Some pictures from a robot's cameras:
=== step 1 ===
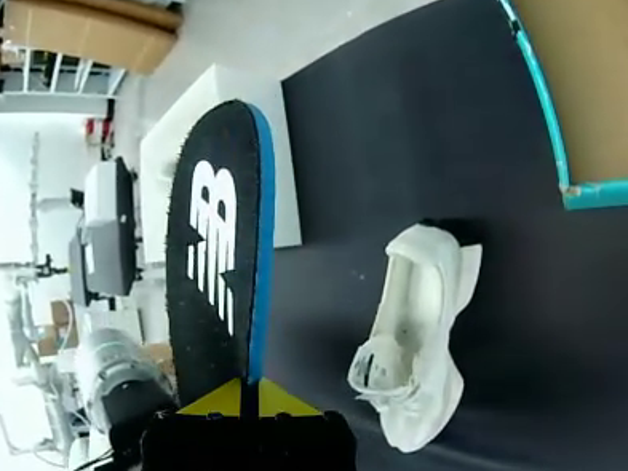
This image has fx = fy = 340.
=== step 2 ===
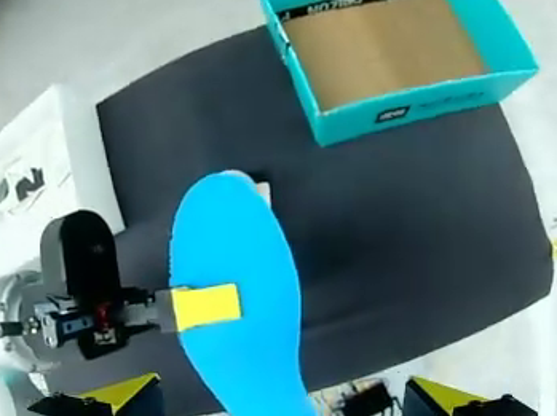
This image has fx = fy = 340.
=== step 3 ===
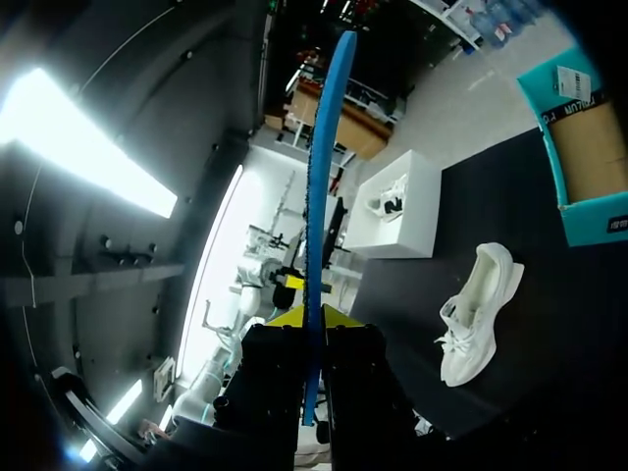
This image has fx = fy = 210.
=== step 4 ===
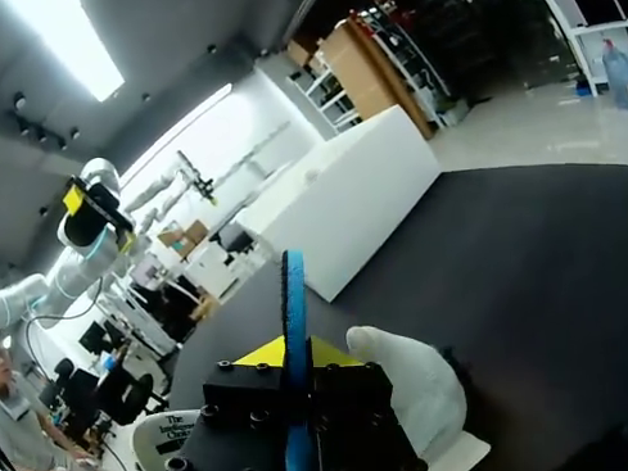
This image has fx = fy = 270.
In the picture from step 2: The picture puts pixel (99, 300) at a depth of 204 millimetres.
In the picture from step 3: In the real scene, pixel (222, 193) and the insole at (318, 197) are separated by 5163 millimetres, point to point.
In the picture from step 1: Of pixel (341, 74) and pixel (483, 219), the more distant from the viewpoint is pixel (341, 74).
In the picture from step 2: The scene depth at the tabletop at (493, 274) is 532 millimetres.
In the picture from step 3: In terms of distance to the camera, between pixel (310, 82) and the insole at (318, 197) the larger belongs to pixel (310, 82).
